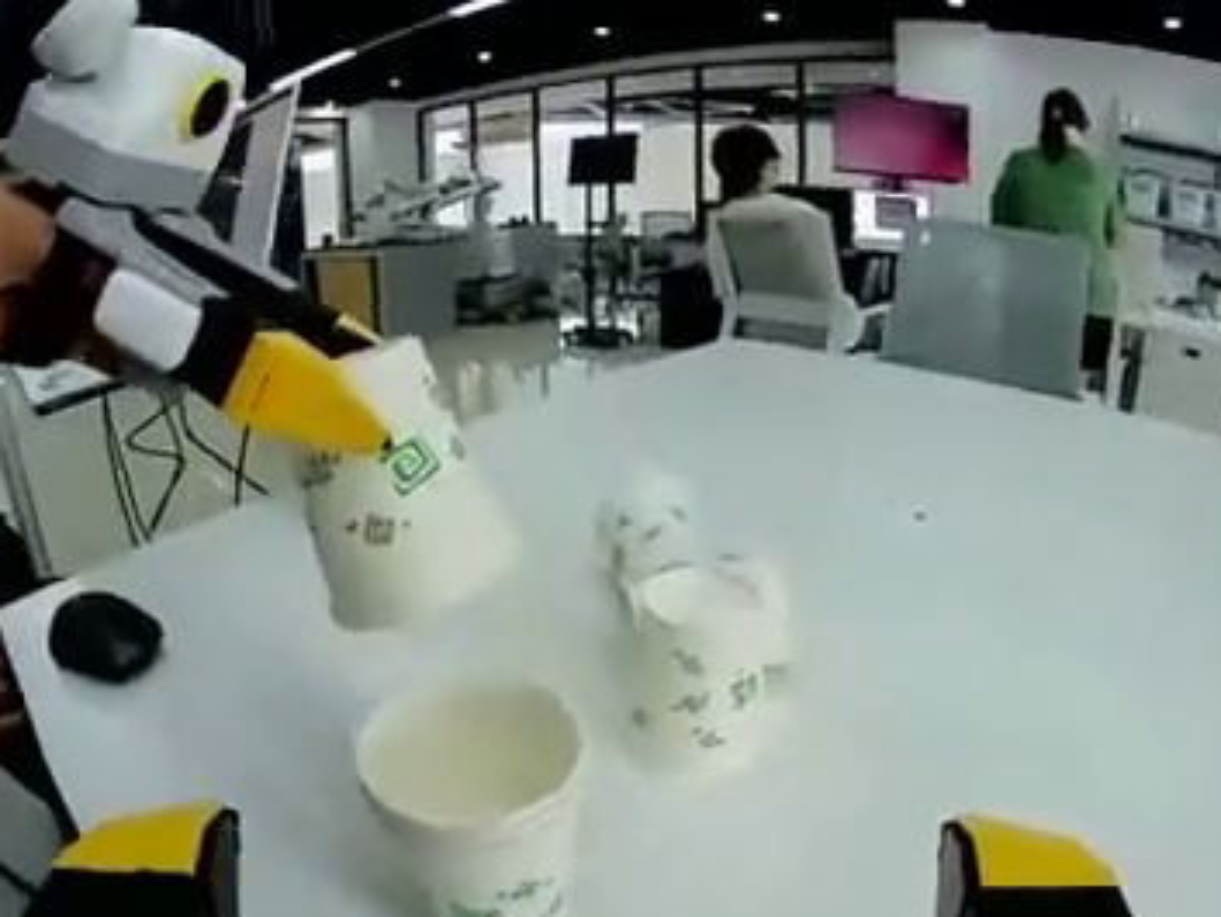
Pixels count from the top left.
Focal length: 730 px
object width the white paper cup near <703, 711>: 62 millimeters
the white paper cup near <703, 711> max extent: 95 millimeters
the white paper cup near <703, 711> range from camera: 310 millimeters
